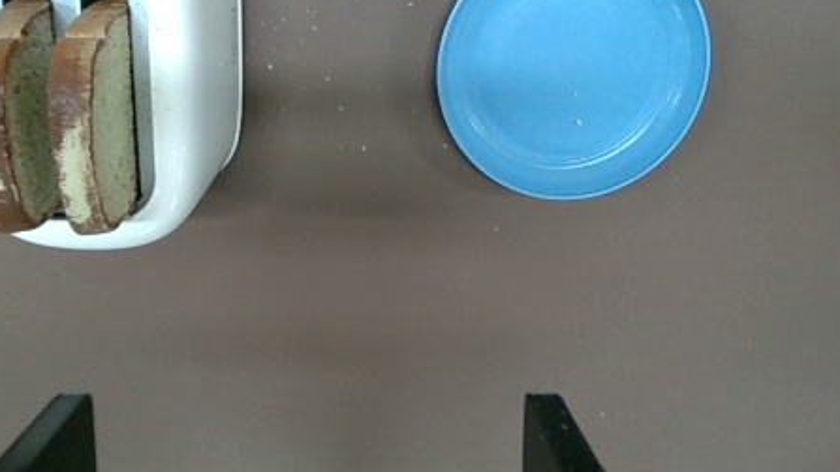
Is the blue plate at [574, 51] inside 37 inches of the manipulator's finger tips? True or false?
True.

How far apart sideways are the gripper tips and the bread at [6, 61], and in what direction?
Left: 6 inches.

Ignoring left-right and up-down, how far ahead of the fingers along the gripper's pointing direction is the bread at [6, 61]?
7 inches.

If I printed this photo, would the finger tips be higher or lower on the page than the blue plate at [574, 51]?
Lower.

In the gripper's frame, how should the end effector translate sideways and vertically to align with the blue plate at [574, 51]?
Right: 7 inches / up: 4 inches.

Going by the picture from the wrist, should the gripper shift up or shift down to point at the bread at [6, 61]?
Up.

